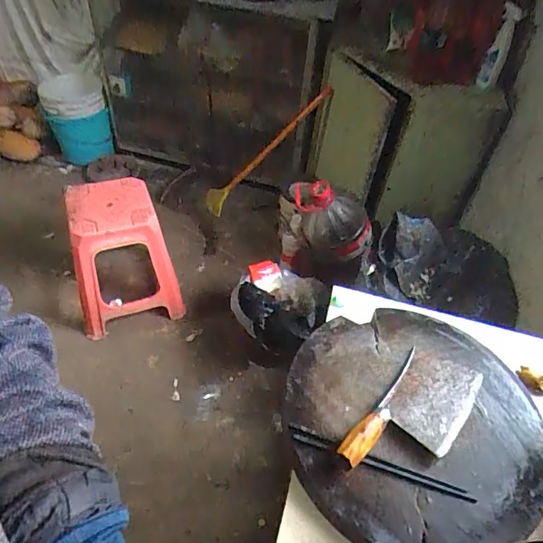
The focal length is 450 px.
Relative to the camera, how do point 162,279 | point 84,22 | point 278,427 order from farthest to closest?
point 84,22 → point 162,279 → point 278,427

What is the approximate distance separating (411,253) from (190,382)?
84.7cm

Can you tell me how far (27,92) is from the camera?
247.4 cm

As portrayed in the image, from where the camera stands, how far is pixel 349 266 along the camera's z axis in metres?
1.638

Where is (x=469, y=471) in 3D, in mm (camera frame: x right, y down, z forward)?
(255, 259, 584)

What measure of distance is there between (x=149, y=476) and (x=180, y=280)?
0.790 m

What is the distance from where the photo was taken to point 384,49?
157.3 centimetres

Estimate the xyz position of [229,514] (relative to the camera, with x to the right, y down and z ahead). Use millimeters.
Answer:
(-125, 717, 1335)

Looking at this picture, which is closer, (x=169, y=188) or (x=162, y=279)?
(x=162, y=279)

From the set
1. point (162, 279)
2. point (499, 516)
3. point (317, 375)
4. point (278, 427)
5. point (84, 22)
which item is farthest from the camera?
point (84, 22)

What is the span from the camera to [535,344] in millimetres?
800

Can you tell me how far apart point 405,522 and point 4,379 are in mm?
467

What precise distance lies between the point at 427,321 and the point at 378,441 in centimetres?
24.9

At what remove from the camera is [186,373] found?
5.144 feet

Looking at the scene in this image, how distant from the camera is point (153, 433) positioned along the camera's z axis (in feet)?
4.761

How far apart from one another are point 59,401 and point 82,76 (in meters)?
2.450

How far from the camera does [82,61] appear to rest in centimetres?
232.6

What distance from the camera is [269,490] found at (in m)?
1.356

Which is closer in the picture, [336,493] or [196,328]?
[336,493]

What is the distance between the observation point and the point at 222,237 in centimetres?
197.1

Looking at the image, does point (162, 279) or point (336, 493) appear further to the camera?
point (162, 279)

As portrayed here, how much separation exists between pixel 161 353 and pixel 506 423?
1205 mm

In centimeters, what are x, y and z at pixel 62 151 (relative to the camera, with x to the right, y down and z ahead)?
(-113.8, -65.6, 246.6)
